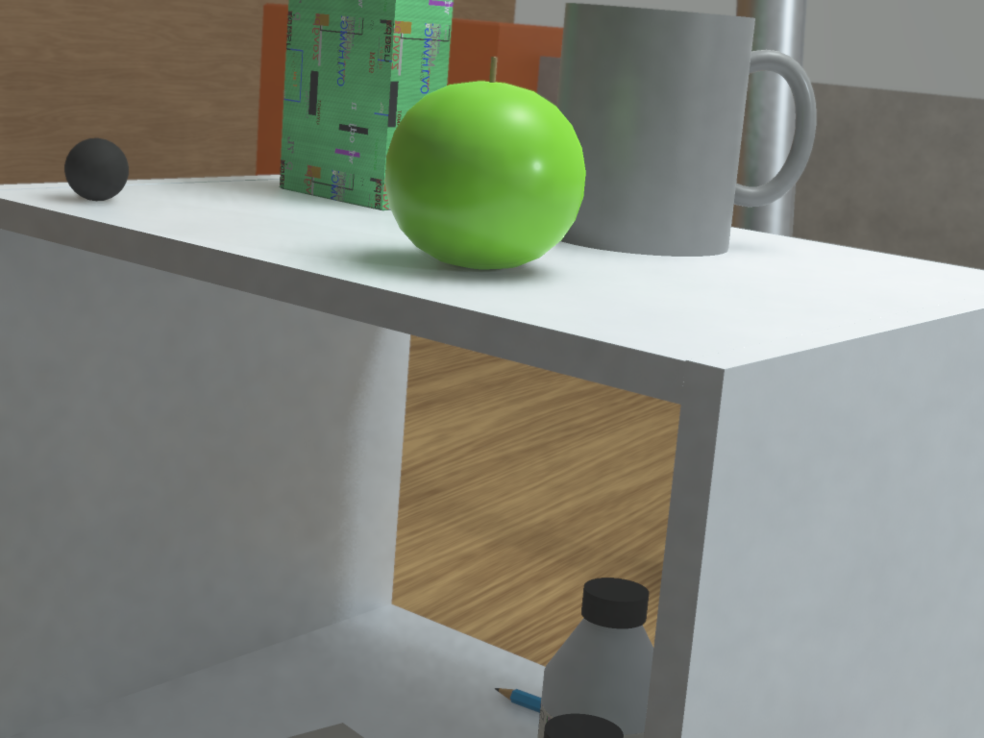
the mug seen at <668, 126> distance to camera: 0.70 m
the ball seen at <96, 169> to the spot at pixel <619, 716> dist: 0.35 m
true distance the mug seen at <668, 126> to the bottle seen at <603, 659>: 0.24 m
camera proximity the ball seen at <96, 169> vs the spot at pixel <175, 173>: the ball seen at <96, 169>
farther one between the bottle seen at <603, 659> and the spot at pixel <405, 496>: the spot at pixel <405, 496>
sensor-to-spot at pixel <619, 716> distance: 0.69 m
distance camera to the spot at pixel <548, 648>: 1.03 m
